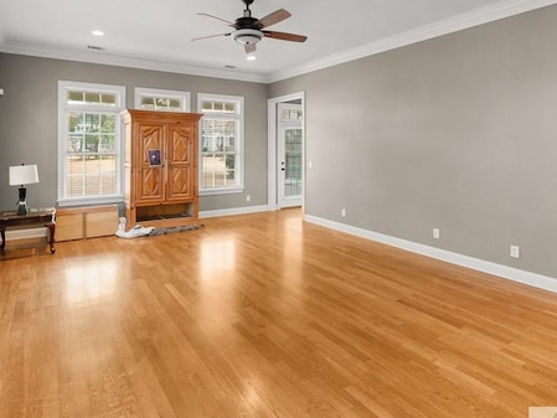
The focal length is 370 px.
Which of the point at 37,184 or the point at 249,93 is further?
the point at 249,93

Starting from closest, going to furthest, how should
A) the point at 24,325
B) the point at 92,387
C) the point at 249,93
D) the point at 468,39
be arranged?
the point at 92,387
the point at 24,325
the point at 468,39
the point at 249,93

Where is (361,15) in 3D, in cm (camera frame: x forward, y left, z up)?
(438, -98, 230)

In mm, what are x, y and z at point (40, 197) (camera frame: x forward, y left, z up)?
(5682, 3775, 181)

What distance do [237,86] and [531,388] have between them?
6.83m

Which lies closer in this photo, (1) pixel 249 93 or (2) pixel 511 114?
(2) pixel 511 114

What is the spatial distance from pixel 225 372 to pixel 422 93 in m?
4.28

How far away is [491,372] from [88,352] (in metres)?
2.57

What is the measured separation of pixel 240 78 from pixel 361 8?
3850 mm

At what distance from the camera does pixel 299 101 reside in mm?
8395

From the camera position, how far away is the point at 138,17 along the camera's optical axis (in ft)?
14.3

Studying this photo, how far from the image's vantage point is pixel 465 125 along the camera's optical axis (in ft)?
14.8

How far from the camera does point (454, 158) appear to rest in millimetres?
4652

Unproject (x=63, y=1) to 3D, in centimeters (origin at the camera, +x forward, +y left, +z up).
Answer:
(384, 234, 226)

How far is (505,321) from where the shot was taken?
3.11 m

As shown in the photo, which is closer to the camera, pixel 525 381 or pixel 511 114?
pixel 525 381

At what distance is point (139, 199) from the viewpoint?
6070 millimetres

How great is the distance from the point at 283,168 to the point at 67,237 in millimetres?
4637

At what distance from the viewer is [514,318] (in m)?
3.18

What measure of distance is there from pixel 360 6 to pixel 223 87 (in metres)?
3.86

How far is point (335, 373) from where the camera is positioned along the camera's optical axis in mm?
2309

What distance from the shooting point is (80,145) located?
5.98 m

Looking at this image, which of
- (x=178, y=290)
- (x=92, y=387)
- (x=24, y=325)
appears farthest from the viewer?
(x=178, y=290)
